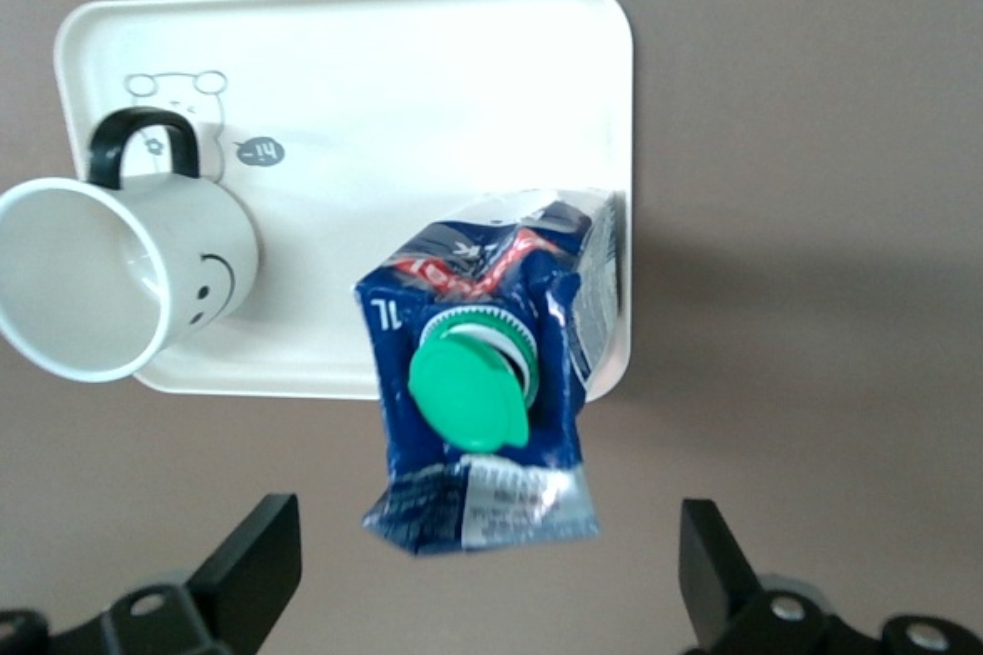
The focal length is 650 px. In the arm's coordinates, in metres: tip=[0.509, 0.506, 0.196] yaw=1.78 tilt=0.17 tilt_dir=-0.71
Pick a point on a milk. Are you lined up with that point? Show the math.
Milk: pixel (475, 396)
Where the gripper would land: (496, 515)
Offset right in the picture ≈ -0.002 m
Offset up in the picture ≈ 0.034 m
Picture right, in the arm's axes = (cos(yaw), sin(yaw)) = (cos(1.78), sin(1.78)) = (-0.208, 0.978)
Picture up, in the arm's axes = (-sin(yaw), cos(yaw)) = (-0.978, -0.208)
Move = offset right × picture right + offset up × picture up = -0.002 × (-0.208, 0.978) + 0.034 × (-0.978, -0.208) = (-0.033, -0.009) m
New position = tip + move = (0.509, 0.506) + (-0.033, -0.009) = (0.476, 0.497) m
Length of the move = √((-0.033)² + (-0.009)²) = 0.034 m
Lined up (within 0.02 m)? 0.034 ≥ 0.02, so no
